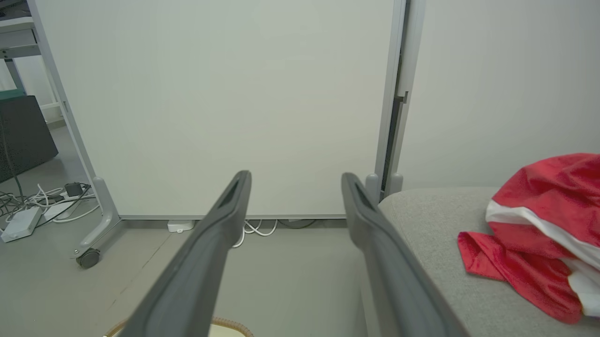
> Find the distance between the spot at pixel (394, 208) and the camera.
Its depth is about 43.0cm.
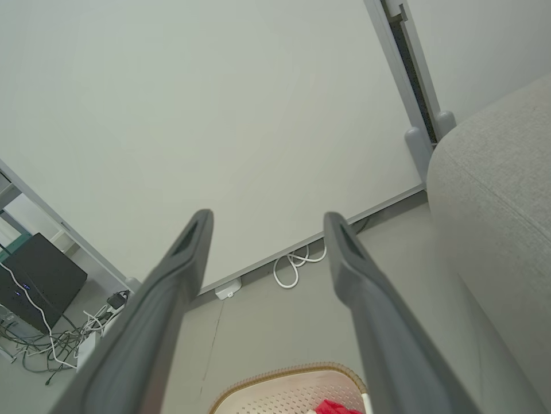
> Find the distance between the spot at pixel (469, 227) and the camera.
Its depth is about 33.5cm.
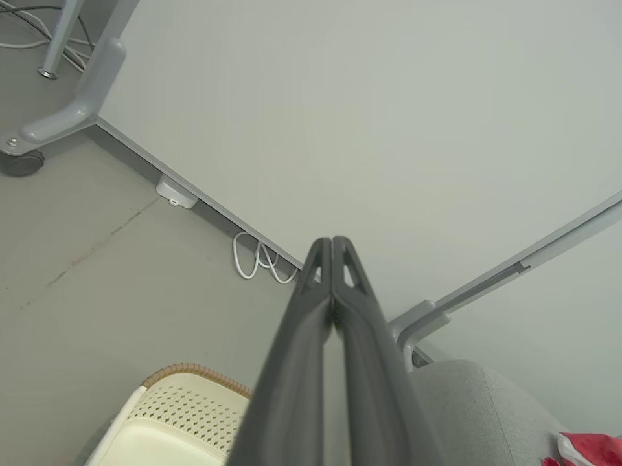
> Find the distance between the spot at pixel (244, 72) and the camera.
Its depth is about 60.4cm.
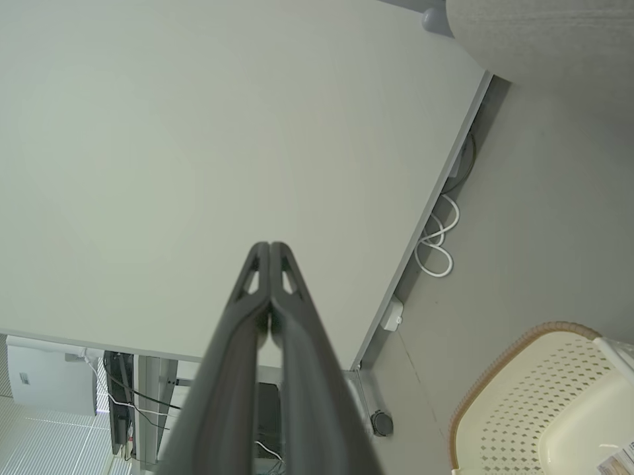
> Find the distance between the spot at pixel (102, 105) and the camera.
Its depth is about 57.4cm.
